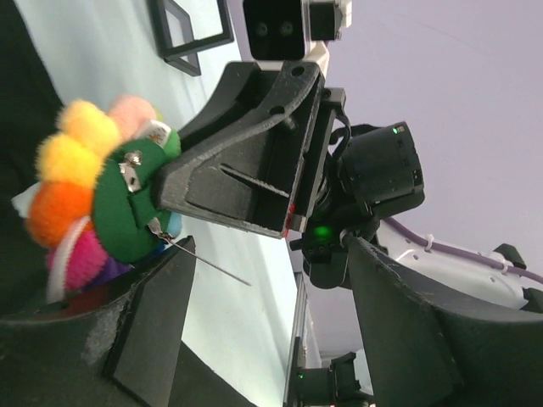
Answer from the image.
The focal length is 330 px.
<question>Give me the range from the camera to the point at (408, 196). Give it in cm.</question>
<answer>About 26.8 cm</answer>
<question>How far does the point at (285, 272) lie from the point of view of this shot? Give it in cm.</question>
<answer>About 70.6 cm</answer>
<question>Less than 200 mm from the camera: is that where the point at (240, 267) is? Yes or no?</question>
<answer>No</answer>
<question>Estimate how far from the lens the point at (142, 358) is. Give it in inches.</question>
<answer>About 3.5 in</answer>
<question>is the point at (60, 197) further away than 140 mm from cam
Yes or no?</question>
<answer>No</answer>
